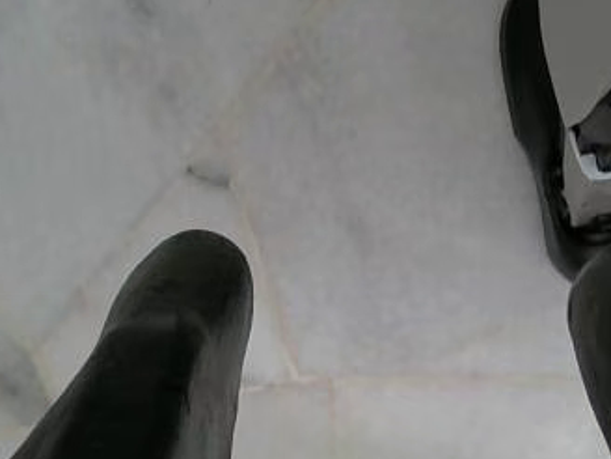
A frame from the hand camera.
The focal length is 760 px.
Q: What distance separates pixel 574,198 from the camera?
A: 41.5 centimeters.
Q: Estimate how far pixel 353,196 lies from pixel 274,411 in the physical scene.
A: 17.3 centimeters.
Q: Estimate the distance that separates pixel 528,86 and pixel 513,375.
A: 20.3 centimeters.
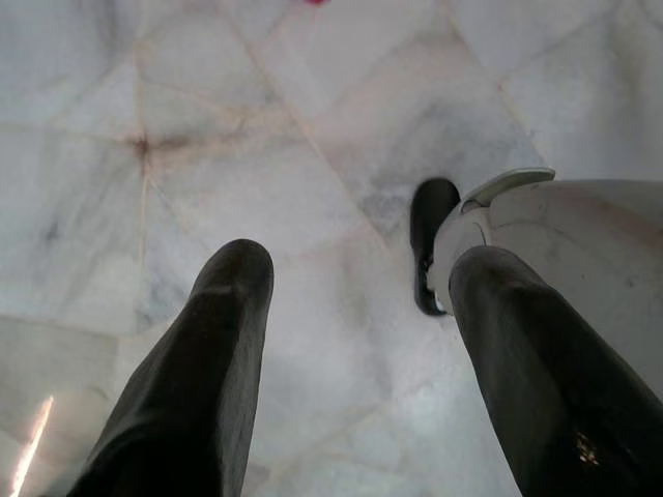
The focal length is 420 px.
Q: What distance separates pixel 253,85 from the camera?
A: 62.0 centimeters.
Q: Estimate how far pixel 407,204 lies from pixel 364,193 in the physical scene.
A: 6.5 centimeters.
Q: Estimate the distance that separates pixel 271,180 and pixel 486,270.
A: 57.0 centimeters.
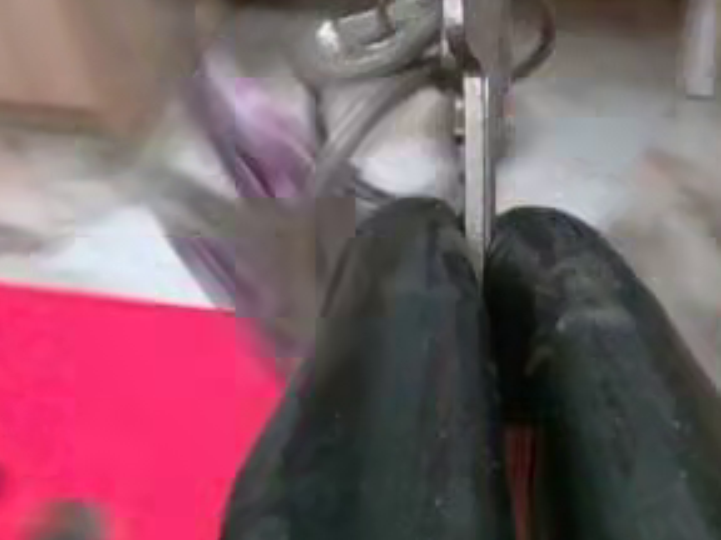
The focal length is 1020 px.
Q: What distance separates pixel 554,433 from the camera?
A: 6.6 centimeters.
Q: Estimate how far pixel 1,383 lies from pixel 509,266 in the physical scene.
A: 52.0 centimeters.
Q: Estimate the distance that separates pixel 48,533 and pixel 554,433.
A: 46.1 centimeters.
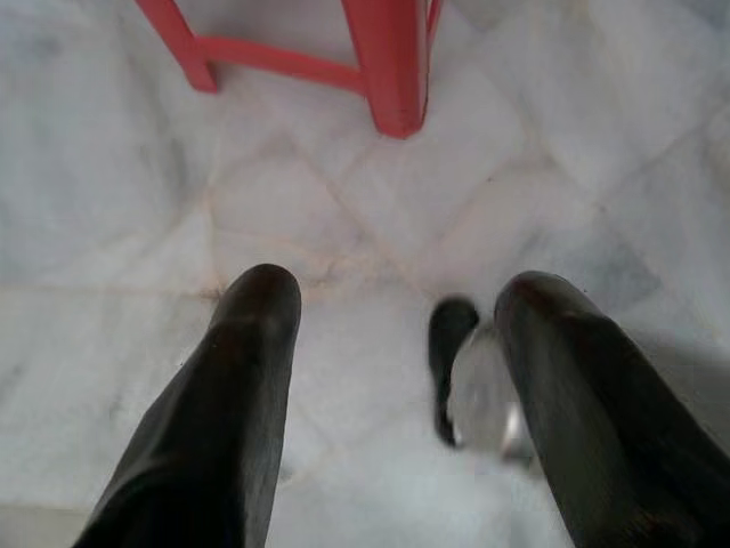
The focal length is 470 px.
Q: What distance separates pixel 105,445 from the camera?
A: 66.8 centimeters.
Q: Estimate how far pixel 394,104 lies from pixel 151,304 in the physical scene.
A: 43.3 centimeters.
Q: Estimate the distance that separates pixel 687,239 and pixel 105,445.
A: 85.6 centimeters.
